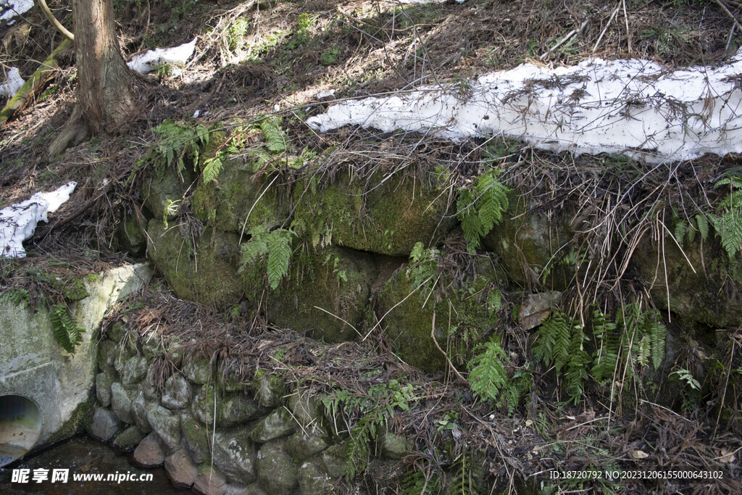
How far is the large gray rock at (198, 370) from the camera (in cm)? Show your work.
Endpoints: (182, 370), (211, 370)
Physical span ≈ 26.6 cm
Span in pixels = 211 - 182 = 29 px
Focal length ≈ 470 px
Distance = focal length * physical span / span in pixels = 470 * 26.6 / 29 = 431.1 cm
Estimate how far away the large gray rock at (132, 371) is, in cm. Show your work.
Endpoints: (134, 356), (134, 384)
Physical span ≈ 29.3 cm
Span in pixels = 384 - 356 = 28 px
Distance = focal length * physical span / span in pixels = 470 * 29.3 / 28 = 491.8 cm
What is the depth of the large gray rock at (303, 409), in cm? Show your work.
Endpoints: (288, 407), (322, 407)
Physical span ≈ 27.2 cm
Span in pixels = 322 - 288 = 34 px
Distance = focal length * physical span / span in pixels = 470 * 27.2 / 34 = 376.0 cm
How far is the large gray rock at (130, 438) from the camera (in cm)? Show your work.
Endpoints: (138, 427), (119, 448)
Physical span ≈ 29.4 cm
Span in pixels = sqrt((138 - 119)^2 + (448 - 427)^2) = 28 px
Distance = focal length * physical span / span in pixels = 470 * 29.4 / 28 = 493.5 cm
